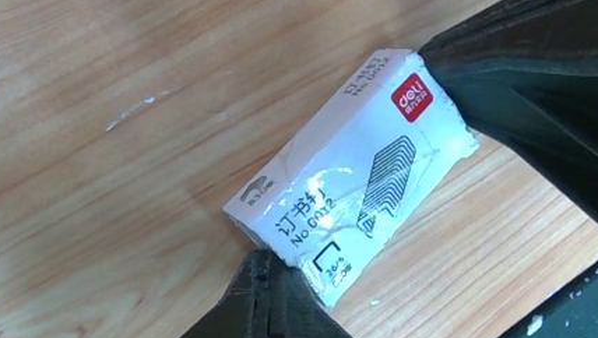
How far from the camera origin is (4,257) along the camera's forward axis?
0.128 metres

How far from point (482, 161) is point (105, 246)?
0.105 m

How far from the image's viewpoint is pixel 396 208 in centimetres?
14.0

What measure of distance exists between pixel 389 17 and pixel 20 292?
0.357 ft

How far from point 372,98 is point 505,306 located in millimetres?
94

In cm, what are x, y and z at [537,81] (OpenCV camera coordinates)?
(4.4, -1.6, 11.4)

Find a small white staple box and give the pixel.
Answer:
[351,176]

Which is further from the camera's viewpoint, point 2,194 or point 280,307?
point 2,194

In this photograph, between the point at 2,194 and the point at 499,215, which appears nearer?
the point at 2,194

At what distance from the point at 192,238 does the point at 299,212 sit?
29 mm

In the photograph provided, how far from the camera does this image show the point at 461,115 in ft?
0.473

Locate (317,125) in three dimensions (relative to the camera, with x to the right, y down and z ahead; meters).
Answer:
(0.004, -0.010, 0.141)

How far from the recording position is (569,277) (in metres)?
0.197

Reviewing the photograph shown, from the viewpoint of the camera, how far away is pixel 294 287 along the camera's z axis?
4.58 inches

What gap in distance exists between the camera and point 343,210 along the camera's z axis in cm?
13.4

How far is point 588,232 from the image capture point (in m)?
0.196

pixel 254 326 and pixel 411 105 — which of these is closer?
pixel 254 326

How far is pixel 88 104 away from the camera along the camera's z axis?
129 millimetres
